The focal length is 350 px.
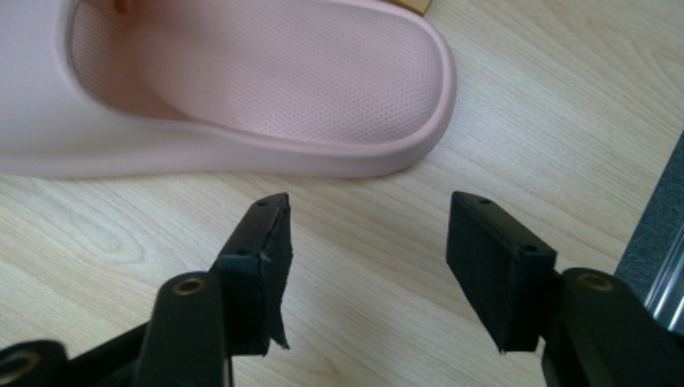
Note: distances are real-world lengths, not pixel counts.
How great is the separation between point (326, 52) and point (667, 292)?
1.007 metres

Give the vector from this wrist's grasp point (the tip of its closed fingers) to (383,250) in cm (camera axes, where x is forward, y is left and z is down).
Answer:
(6.9, -1.3, 2.3)

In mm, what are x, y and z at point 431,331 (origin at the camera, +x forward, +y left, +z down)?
(177, -46, 70)

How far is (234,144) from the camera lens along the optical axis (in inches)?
6.11

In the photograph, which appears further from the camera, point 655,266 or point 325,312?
point 655,266

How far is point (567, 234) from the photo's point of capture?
18.3 centimetres

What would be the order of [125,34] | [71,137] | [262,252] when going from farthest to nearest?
1. [125,34]
2. [71,137]
3. [262,252]

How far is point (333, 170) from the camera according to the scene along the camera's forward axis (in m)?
0.171

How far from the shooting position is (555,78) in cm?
19.2

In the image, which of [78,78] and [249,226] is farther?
[78,78]

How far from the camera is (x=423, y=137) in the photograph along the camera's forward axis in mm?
162

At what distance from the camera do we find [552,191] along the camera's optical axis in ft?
0.608

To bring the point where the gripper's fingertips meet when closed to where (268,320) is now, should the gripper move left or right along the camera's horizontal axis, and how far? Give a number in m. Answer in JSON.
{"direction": "left", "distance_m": 0.024}

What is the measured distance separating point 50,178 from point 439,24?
226mm

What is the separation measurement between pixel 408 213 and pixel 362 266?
37 millimetres

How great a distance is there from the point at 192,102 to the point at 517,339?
0.157 meters

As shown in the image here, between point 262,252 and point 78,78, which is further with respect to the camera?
point 78,78

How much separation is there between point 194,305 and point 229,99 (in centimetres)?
12.0

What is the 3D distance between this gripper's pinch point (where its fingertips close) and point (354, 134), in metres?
0.058

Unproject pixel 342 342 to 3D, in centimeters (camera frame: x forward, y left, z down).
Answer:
(17.7, -0.1, 7.5)

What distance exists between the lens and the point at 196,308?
0.202 ft

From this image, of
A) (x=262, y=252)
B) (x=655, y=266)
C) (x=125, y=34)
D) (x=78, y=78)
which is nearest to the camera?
(x=262, y=252)

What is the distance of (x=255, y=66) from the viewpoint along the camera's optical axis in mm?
164

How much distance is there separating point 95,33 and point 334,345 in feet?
0.623

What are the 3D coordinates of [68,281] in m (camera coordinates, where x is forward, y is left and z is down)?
(0.180, 0.141, 0.046)

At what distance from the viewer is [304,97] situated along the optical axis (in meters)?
0.159

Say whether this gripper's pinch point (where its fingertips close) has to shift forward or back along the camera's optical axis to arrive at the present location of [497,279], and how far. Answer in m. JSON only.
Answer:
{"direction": "back", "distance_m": 0.034}
